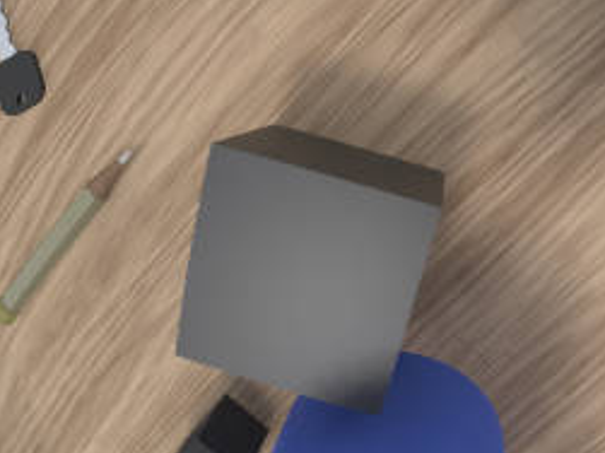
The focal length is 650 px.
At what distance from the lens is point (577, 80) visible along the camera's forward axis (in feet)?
0.578

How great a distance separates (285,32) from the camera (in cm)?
19.3

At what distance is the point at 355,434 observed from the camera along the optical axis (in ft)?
0.522

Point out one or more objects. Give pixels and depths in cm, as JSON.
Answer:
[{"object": "cube", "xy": [307, 263], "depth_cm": 15.0}, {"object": "pencil", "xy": [56, 242], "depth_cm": 21.6}, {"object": "key", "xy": [13, 66], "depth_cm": 21.3}]

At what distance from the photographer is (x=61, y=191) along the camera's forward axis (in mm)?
222

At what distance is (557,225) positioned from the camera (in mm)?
187

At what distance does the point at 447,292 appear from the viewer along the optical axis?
19.9 centimetres

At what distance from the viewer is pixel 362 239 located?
14.5 centimetres
